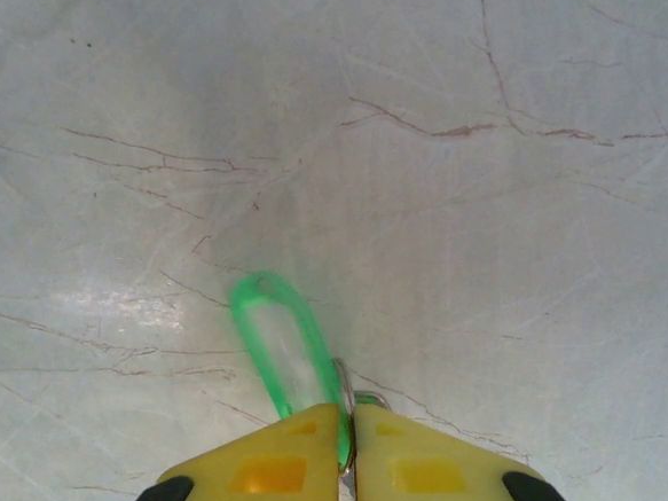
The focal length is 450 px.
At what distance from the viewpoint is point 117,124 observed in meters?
0.084

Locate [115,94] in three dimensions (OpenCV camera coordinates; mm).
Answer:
(-40, -29, 83)

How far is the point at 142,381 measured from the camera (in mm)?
102

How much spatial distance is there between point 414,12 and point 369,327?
0.065m

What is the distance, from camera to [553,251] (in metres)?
0.102

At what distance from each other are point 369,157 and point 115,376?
74mm

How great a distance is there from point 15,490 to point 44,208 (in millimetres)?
71

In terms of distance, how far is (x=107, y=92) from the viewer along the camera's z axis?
83 millimetres

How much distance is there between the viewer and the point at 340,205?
0.094 meters

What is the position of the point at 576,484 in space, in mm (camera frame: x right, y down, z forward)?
(70, 67, 126)

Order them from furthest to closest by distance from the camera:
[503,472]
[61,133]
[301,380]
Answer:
1. [301,380]
2. [61,133]
3. [503,472]

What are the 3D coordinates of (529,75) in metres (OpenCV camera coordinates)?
(0.039, -0.035, 0.089)

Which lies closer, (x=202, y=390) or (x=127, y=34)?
(x=127, y=34)

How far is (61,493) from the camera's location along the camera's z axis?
0.109 meters

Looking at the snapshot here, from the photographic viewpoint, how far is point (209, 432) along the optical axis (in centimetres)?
10.8

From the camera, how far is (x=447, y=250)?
3.91 inches

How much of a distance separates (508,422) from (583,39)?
0.091 metres

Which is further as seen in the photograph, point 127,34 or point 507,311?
point 507,311

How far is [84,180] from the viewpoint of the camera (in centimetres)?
8.7

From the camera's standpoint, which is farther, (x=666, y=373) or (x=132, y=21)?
(x=666, y=373)

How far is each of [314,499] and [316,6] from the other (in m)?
0.080

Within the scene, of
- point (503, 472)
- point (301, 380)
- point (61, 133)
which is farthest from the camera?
point (301, 380)

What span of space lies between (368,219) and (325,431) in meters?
0.043
